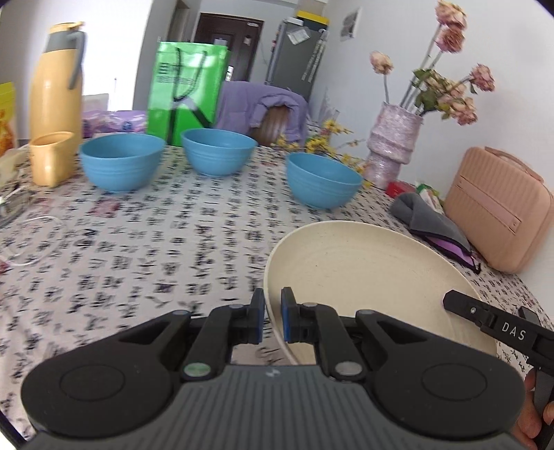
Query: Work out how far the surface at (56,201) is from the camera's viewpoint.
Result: 11.3 in.
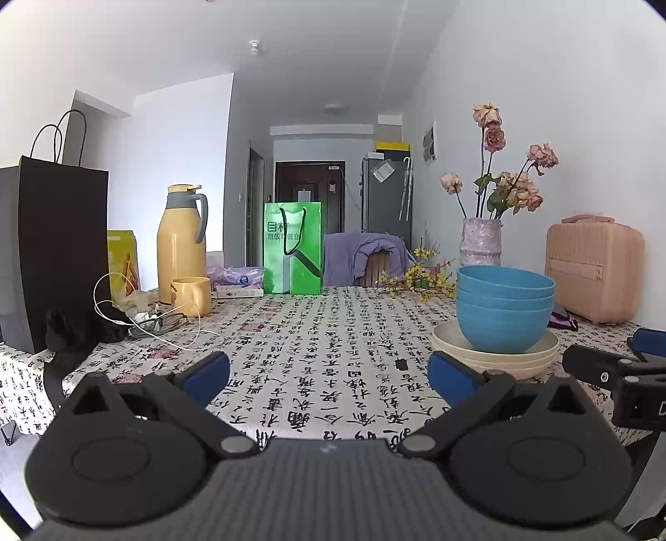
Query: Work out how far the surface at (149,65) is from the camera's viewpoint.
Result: 87.6 in.
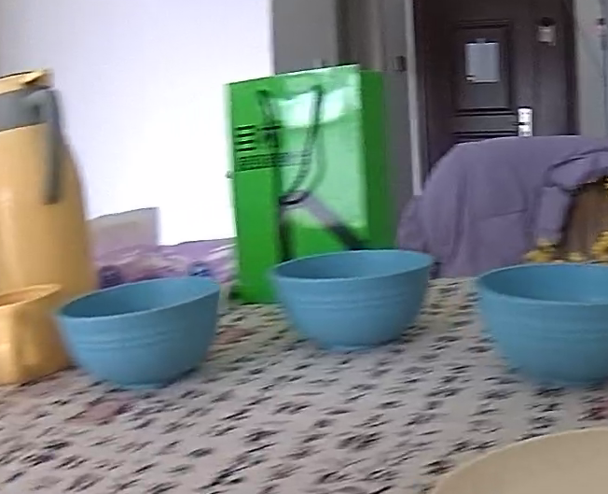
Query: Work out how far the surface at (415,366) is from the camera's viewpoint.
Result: 21.1 in.
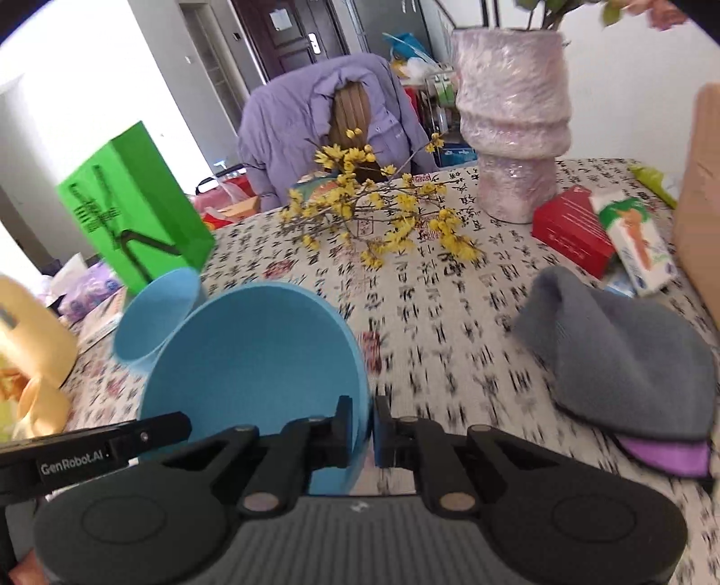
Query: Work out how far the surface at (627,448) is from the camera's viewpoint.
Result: 6.9 in.
